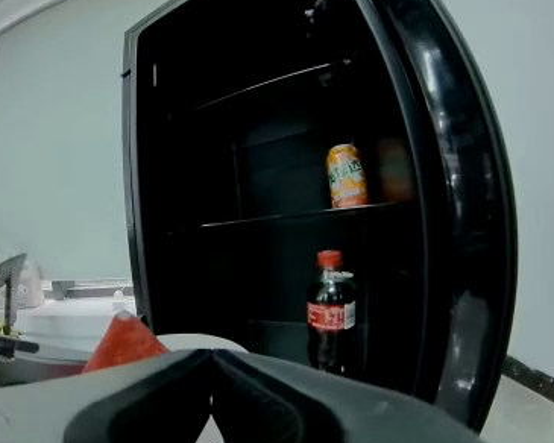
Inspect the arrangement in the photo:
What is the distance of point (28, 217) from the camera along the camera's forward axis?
0.787 m

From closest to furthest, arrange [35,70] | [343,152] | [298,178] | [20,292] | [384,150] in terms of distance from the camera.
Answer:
[384,150]
[343,152]
[298,178]
[20,292]
[35,70]

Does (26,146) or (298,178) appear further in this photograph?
(26,146)

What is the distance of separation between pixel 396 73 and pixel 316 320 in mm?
273

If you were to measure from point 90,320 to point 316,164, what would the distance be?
0.982 m

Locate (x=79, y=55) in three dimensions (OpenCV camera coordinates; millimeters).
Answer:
(-1054, -1017, 846)

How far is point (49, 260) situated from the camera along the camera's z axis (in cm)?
81.5

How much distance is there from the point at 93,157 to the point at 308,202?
106.0 cm

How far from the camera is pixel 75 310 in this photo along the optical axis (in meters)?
0.712

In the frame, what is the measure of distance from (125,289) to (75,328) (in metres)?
0.321

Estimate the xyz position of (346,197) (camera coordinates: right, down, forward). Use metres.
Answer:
(0.117, -0.039, 0.393)

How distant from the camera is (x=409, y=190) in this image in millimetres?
222

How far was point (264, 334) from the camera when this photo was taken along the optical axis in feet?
1.592

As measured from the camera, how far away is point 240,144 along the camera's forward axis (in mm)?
549

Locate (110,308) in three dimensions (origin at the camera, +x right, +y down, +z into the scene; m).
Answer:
(-0.693, 0.378, 0.760)

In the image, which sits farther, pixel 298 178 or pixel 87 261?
pixel 87 261

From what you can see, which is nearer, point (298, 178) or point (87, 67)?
point (298, 178)

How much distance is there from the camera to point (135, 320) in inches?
4.30

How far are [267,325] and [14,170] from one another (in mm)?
1595

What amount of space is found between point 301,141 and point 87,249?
107.7 centimetres

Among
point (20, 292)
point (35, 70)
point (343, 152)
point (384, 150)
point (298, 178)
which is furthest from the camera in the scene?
point (35, 70)

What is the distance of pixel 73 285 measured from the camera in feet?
2.868

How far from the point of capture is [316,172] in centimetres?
51.6
